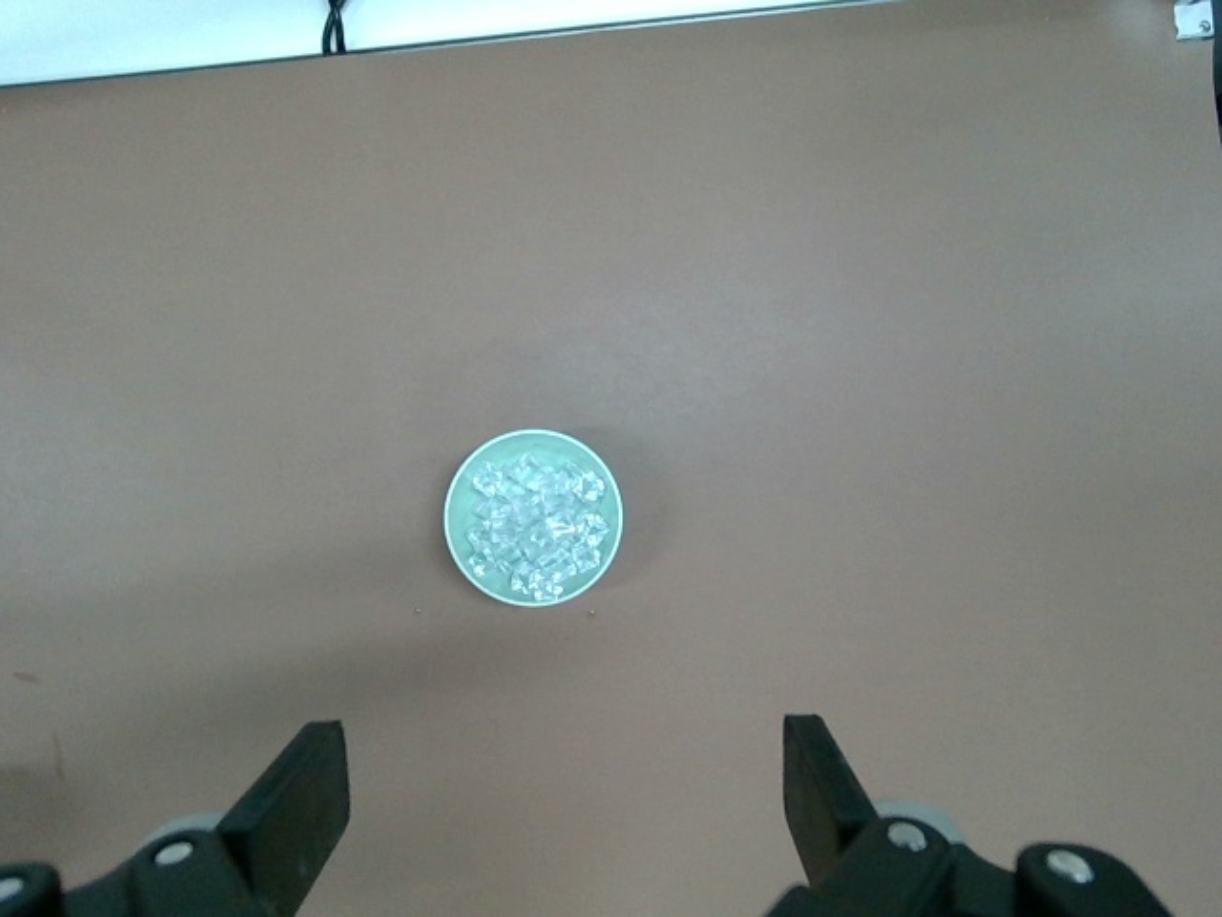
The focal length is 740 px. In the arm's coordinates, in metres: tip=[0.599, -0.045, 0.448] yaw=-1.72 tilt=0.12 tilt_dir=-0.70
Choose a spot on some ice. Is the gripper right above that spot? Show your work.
Ice: at (535, 520)
Where the gripper would land: (563, 531)
Gap right in the picture ≈ -0.021 m
Gap up in the picture ≈ 0.008 m
Picture right, in the arm's axes = (cos(yaw), sin(yaw)) = (cos(-1.72), sin(-1.72)) = (-0.149, -0.989)
Picture up, in the arm's axes = (-sin(yaw), cos(yaw)) = (0.989, -0.149)
Move = gap right × picture right + gap up × picture up = -0.021 × (-0.149, -0.989) + 0.008 × (0.989, -0.149) = (0.011, 0.020) m
Goal = tip + move = (0.599, -0.045) + (0.011, 0.020) = (0.610, -0.025) m
Distance to move = √(0.011² + 0.020²) = 0.023 m
Lined up (within 0.02 m)? 0.023 ≥ 0.02, so no
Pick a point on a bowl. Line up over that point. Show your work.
Bowl: at (461, 520)
Where the gripper would land: (563, 531)
Gap right in the picture ≈ -0.078 m
Gap up in the picture ≈ 0.009 m
Picture right, in the arm's axes = (cos(yaw), sin(yaw)) = (cos(-1.72), sin(-1.72)) = (-0.149, -0.989)
Picture up, in the arm's axes = (-sin(yaw), cos(yaw)) = (0.989, -0.149)
Move = gap right × picture right + gap up × picture up = -0.078 × (-0.149, -0.989) + 0.009 × (0.989, -0.149) = (0.021, 0.076) m
Goal = tip + move = (0.599, -0.045) + (0.021, 0.076) = (0.620, 0.031) m
Distance to move = √(0.021² + 0.076²) = 0.079 m
Lined up to begin with (within 0.02 m)? 0.079 ≥ 0.02, so no
